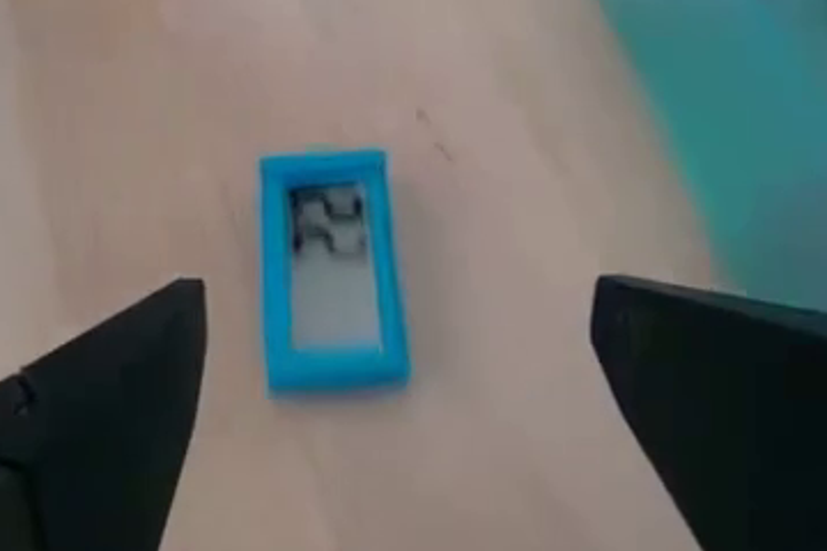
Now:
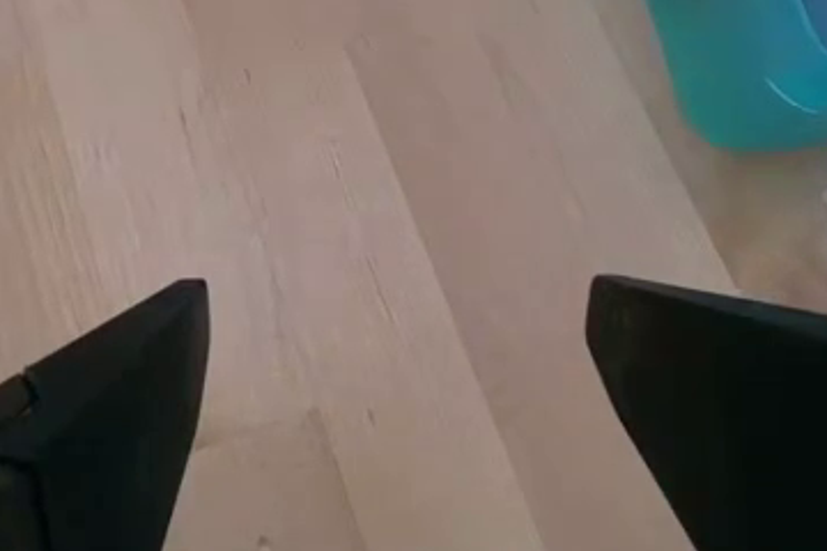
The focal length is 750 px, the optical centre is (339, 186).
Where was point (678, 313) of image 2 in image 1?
on the gripper
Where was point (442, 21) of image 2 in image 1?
[470, 470]
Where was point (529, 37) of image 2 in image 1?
[604, 484]
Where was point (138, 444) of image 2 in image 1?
on the gripper
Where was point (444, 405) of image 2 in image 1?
out of view
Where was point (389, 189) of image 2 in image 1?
out of view
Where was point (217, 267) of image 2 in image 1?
out of view
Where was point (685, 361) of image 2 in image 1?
on the gripper
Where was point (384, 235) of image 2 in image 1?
out of view
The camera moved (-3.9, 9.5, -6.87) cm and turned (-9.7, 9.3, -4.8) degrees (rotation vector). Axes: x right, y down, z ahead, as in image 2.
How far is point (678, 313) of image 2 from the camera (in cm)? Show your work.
Same point in image 1: it moves with the camera, so can't triangulate
Estimated depth ≈ 8.4 cm
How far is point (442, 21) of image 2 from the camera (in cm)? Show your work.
Same point in image 1: (470, 470)
Lens distortion: small
Corrected for the turn = (470, 470) rotated by (9.7, -9.3, 4.8) degrees = (326, 334)
Shift in y = 334 - 21 = 313 px
Pixels from centre = 334 - 186 = 148 px
Depth = (focal length * move down - pixels from centre * move ahead) / shift = (750 * 9.5 - 148 * (-6.87)) / 313 = (7125 - (-1016.76)) / 313 = 8141.76 / 313 = 26.0 cm
